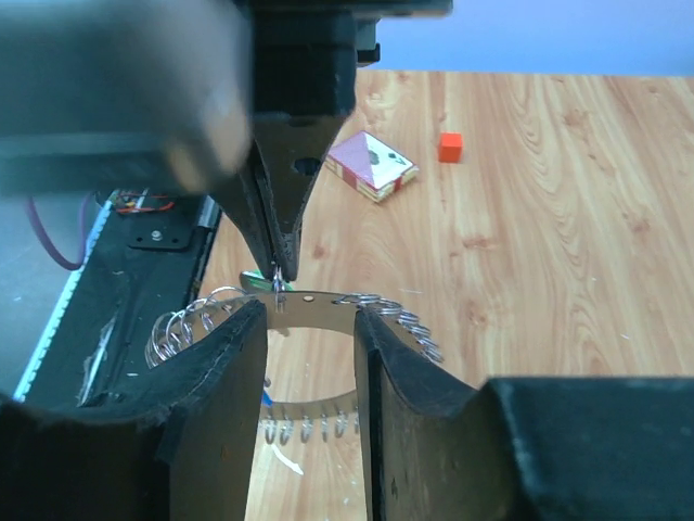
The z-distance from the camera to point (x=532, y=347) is 43 centimeters.
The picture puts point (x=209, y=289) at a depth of 47 centimeters.
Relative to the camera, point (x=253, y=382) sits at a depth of 12 centimeters.
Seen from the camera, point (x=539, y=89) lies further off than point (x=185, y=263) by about 18 centimeters.
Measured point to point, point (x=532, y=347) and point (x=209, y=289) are 32 centimeters apart.
